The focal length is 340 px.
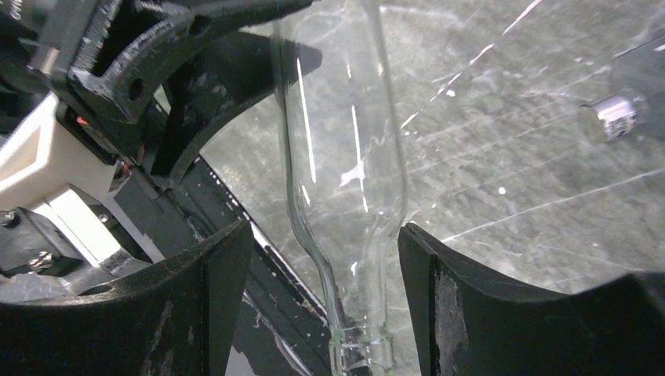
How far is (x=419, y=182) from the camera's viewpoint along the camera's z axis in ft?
1.174

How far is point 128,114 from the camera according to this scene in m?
0.116

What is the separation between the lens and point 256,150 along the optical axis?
39.7cm

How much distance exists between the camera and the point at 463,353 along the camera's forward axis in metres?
0.073

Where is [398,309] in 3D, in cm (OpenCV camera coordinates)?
(6.4, 13.1, 36.1)

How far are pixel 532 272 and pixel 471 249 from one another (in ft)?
0.201

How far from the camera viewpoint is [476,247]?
0.346 metres

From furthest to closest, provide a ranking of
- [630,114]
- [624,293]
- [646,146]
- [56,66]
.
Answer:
[646,146] > [630,114] > [56,66] > [624,293]

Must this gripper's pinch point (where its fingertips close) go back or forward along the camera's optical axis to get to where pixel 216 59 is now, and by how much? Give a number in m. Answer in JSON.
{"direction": "forward", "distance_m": 0.046}

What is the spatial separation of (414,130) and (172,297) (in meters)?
0.316

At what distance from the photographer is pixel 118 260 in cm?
12.7

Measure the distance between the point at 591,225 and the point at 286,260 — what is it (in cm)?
31.3

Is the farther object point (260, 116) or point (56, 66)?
point (260, 116)

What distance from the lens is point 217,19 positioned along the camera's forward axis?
12.6 cm

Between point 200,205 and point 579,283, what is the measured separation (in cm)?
41.6

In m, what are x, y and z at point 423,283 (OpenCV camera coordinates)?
(0.026, 0.030, 0.106)

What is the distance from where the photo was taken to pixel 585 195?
0.325 metres

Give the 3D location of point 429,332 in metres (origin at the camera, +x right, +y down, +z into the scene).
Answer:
(0.027, 0.043, 0.100)

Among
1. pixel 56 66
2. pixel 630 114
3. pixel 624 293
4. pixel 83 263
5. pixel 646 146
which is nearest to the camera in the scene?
pixel 624 293

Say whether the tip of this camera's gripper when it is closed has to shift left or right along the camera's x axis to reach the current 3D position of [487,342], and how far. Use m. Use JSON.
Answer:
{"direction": "right", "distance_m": 0.032}

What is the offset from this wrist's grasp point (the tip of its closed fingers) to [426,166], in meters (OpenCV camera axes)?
(0.097, -0.040, 0.208)

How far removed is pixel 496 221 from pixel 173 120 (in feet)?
0.994

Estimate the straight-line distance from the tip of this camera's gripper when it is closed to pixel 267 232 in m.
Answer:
0.258

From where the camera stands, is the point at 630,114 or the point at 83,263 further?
the point at 630,114

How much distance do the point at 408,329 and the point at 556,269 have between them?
0.522ft

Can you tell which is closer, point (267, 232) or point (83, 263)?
point (83, 263)

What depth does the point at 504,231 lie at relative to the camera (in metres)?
0.340
